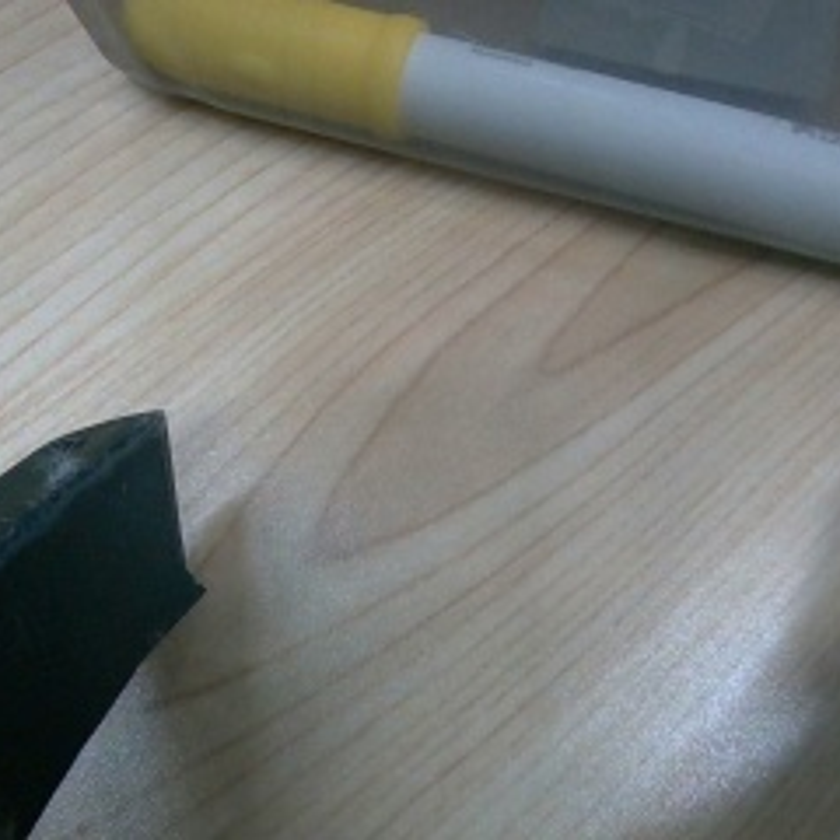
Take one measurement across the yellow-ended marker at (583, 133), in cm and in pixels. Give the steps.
True span ≈ 1.6 cm
Endpoints: (569, 188), (599, 73)
Apparent span = √((599 - 569)² + (188 - 73)²) = 119 px
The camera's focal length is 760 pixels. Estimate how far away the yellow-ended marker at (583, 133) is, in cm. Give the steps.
Distance = focal length · true span / apparent span = 760 · 1.6 / 119 = 10.2 cm
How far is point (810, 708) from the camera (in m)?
0.094
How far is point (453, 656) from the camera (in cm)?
9.5
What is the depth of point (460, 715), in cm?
9.3
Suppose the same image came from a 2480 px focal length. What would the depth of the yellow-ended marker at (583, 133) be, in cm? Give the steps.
Distance = focal length · true span / apparent span = 2480 · 1.6 / 119 = 33.3 cm
